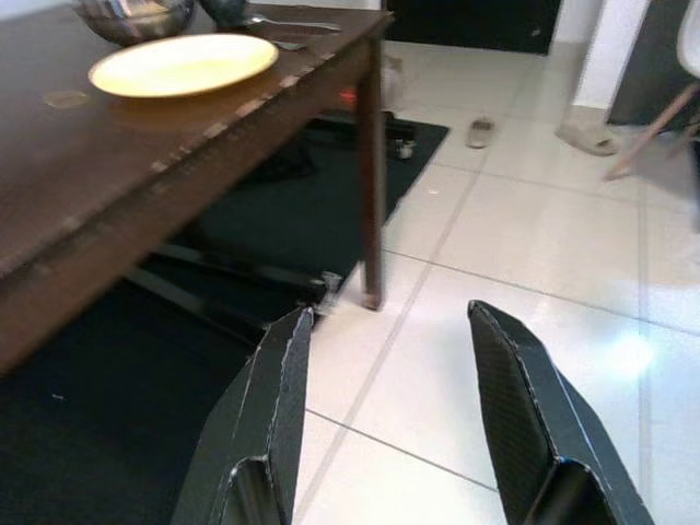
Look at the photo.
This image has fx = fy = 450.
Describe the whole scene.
A worn wooden table with a plate, a bowl and cutlery on it stands on the left, above a dark mat. Shiny pale tiles cover the rest of the floor, with footwear lying further back and part of a chair at the right. Two dark gripper fingers reach in from the bottom of the view.
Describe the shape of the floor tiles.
Square or rectangular
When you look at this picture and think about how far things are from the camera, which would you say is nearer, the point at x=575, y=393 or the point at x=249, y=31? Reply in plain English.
Between the point at x=575, y=393 and the point at x=249, y=31, the one more in the foreground is the point at x=575, y=393.
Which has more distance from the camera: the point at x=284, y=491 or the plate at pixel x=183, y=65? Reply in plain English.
Of the pair the plate at pixel x=183, y=65 and the point at x=284, y=491, the one farther out is the plate at pixel x=183, y=65.
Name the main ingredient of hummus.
Chickpeas
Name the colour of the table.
Dark brown
